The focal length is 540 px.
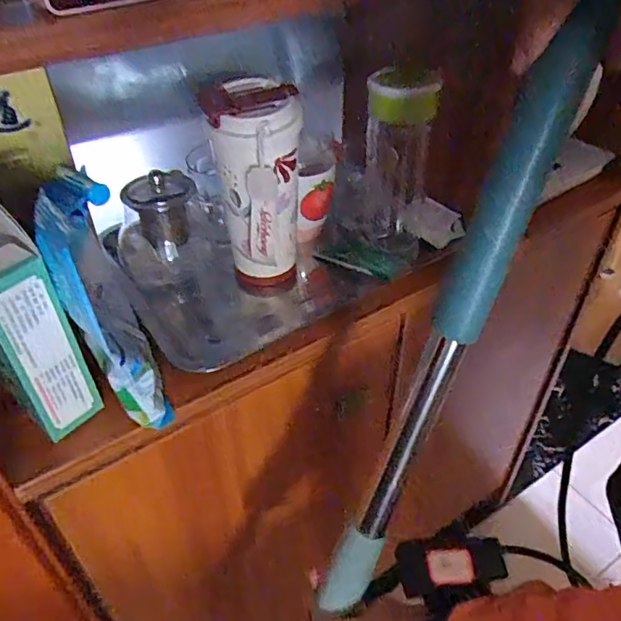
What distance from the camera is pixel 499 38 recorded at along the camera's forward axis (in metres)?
0.477

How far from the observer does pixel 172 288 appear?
1.914 feet

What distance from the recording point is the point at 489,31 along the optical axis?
0.467 m

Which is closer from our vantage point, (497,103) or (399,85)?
(399,85)

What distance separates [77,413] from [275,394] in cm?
22.1

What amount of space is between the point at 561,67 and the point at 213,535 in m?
0.651

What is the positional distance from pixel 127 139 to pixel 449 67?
14.38 inches

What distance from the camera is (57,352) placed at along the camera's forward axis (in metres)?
0.399

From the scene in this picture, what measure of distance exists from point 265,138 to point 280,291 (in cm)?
18.9

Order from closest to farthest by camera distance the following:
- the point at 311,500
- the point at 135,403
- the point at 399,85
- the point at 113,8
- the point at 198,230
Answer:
the point at 113,8 → the point at 135,403 → the point at 399,85 → the point at 198,230 → the point at 311,500

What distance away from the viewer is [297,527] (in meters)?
0.701

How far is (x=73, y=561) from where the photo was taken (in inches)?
19.05

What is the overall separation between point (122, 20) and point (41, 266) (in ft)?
0.551

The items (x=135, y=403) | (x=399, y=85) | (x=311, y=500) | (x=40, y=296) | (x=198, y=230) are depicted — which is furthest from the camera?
(x=311, y=500)

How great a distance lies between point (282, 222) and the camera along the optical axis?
20.17 inches

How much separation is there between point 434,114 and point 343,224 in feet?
0.547

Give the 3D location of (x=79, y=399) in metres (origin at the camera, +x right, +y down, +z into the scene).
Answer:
(-0.186, 0.071, 0.436)

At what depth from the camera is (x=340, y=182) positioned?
0.593m

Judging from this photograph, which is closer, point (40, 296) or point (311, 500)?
point (40, 296)

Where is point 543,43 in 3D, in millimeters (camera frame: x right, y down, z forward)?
(223, -255, 509)

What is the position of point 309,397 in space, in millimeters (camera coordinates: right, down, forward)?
(-1, 97, 616)

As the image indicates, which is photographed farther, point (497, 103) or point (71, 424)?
point (497, 103)

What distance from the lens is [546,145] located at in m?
0.304
